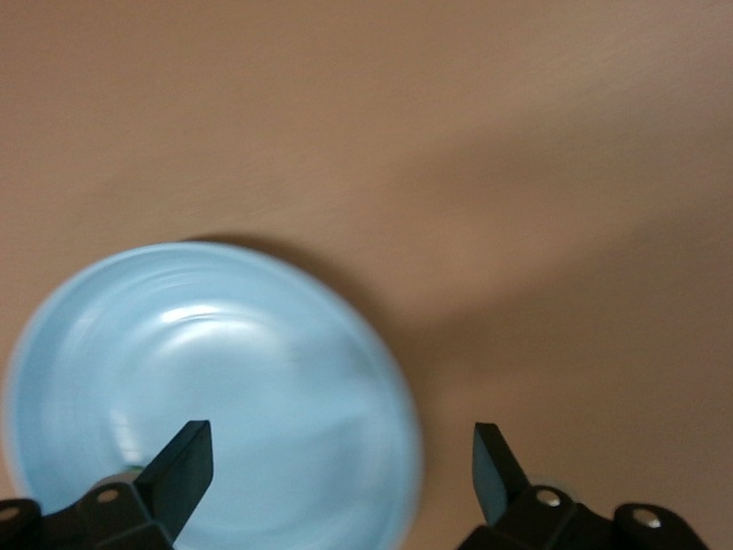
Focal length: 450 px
What's the distance to pixel (99, 251) from the camera position? I need it in cm. Round it. Tell me briefly.
About 22cm from the camera.
i need the depth for pixel (687, 236)
I need it in cm. Round it. Tell me briefly.
Roughly 19cm.
What is the distance between the camera and pixel (383, 319)? I need it in cm. Round it. Tell me briefly.
About 21cm.
Estimate the distance between the camera and pixel (163, 355). I need it in cm. Round it. Tell me briefly.
22cm or so.
